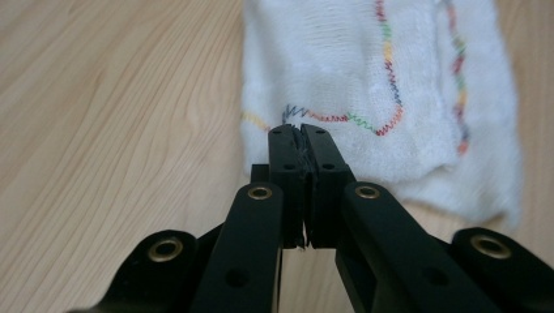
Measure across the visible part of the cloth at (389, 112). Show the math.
True size: about 14.2 cm
Endpoints: (242, 112), (515, 112)
Size in the image = 515 - 242 = 273 px
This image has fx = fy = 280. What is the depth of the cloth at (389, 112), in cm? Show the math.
Distance from the camera = focal length * true size / size in the image = 280 * 14.2 / 273 = 14.6 cm
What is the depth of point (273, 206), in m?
0.072
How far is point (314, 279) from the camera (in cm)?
12.1
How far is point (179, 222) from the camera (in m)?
0.136
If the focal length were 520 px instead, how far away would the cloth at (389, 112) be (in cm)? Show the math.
Distance from the camera = focal length * true size / size in the image = 520 * 14.2 / 273 = 27.0 cm
